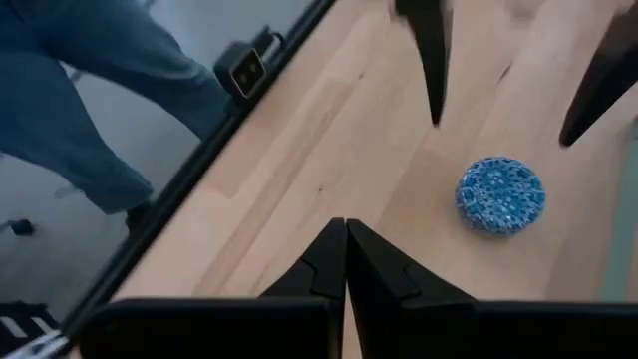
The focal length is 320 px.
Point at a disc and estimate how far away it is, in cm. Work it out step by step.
Location: (500, 194)
Opposite edges: (499, 157), (499, 234)
Span in pixels = 234 - 157 = 77 px
Physical span ~ 6.5 cm
Distance from the camera = focal length * physical span / span in pixels = 320 * 6.5 / 77 = 27.0 cm
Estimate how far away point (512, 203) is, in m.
0.256
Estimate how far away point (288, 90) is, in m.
0.383
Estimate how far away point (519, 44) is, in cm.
35.5
